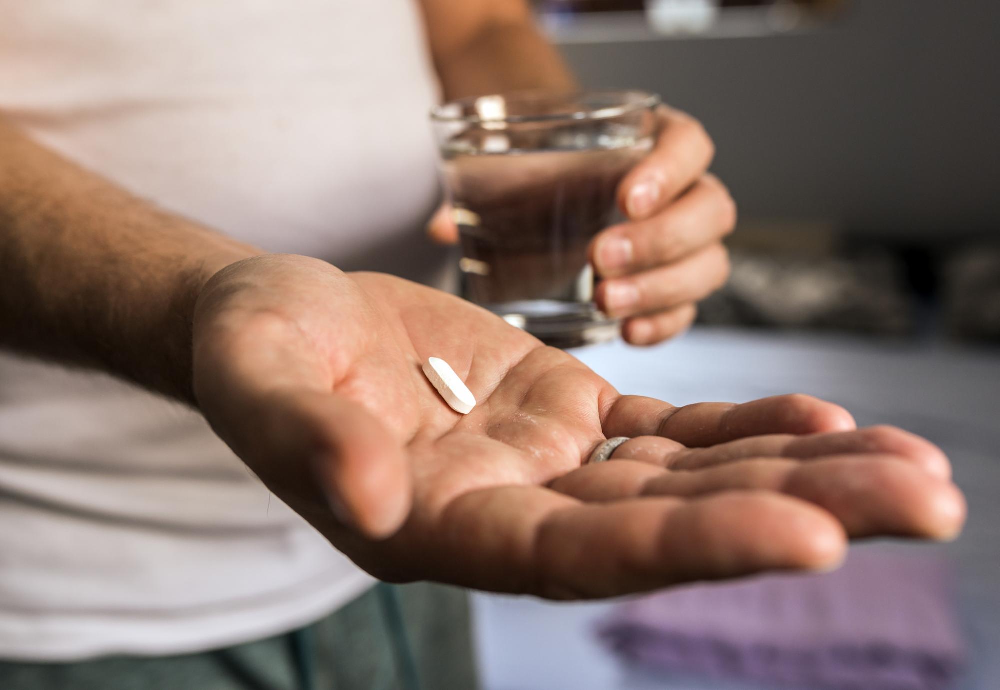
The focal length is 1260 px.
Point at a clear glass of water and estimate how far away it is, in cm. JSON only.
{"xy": [539, 199], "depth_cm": 44.5}
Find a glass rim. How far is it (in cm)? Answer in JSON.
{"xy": [550, 117], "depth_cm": 41.8}
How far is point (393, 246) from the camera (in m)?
0.521
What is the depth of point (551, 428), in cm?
31.9
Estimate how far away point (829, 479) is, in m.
0.266
